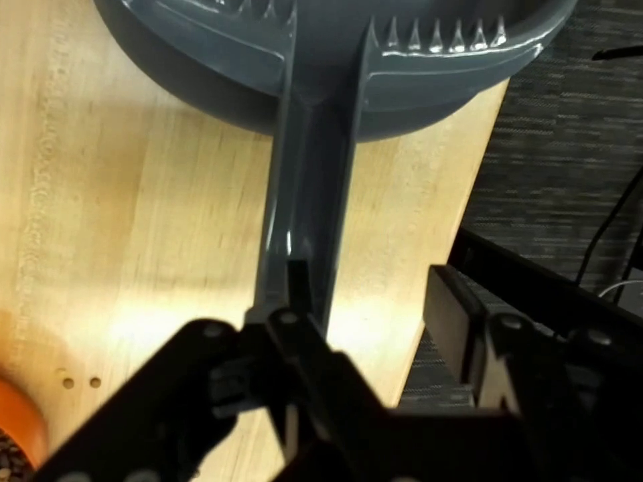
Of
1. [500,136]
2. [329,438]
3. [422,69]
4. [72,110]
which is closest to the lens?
[329,438]

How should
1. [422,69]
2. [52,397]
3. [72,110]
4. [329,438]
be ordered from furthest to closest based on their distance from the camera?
[52,397] → [72,110] → [422,69] → [329,438]

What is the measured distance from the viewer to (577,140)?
1.490m

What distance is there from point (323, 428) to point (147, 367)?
0.137ft

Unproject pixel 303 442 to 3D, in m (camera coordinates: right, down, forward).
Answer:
(-0.004, 0.038, 0.092)

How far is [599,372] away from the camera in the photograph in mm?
118

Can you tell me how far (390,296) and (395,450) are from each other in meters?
0.239

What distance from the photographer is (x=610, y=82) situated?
4.815ft

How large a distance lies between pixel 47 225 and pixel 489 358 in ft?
0.756

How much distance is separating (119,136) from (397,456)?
232 millimetres

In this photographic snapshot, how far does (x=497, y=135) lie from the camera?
4.696 ft

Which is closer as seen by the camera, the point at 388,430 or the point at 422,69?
the point at 388,430

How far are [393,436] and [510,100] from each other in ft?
4.878

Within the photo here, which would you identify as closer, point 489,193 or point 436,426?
point 436,426

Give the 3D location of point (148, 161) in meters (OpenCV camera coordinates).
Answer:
(-0.094, -0.043, 0.260)

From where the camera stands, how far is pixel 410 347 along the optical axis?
1.065 ft

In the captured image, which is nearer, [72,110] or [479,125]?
[72,110]

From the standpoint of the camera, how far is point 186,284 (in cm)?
28.0

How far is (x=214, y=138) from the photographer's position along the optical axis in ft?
0.869

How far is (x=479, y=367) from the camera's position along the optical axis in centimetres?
13.7

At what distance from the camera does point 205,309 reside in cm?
28.7

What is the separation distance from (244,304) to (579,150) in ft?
4.846

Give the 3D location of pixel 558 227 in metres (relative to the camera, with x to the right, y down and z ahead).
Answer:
(0.712, -0.041, 1.544)
